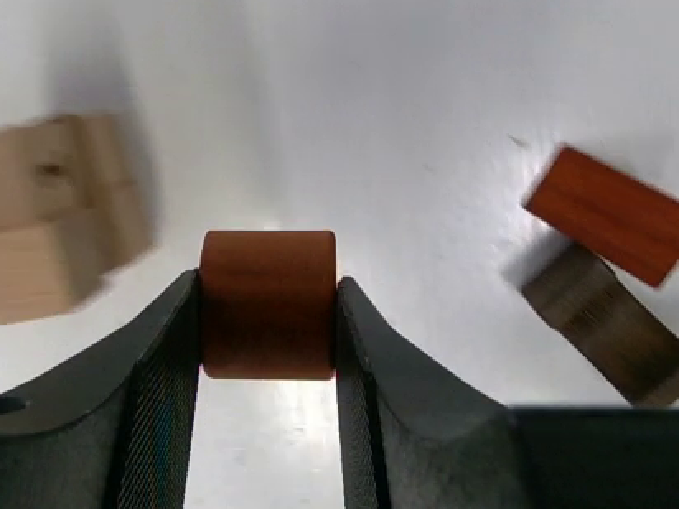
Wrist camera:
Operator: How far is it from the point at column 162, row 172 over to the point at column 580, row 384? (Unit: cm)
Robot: 19.3
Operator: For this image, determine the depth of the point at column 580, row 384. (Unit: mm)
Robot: 276
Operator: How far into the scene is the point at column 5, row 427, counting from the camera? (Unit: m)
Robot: 0.061
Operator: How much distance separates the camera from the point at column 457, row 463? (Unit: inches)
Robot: 1.8
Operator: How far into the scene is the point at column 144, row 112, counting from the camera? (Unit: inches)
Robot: 10.1
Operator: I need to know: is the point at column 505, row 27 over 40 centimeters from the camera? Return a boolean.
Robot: False
